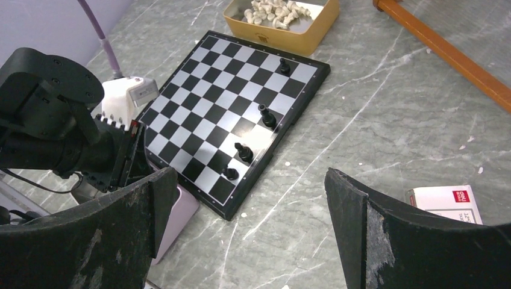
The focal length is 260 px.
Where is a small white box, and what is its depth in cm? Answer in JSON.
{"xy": [448, 201], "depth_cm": 26.3}
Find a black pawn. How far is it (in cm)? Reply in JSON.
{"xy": [269, 117], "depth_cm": 38.7}
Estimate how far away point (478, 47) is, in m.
0.356
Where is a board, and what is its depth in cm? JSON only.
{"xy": [201, 117], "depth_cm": 44.5}
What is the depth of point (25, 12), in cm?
57.2
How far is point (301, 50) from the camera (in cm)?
44.5
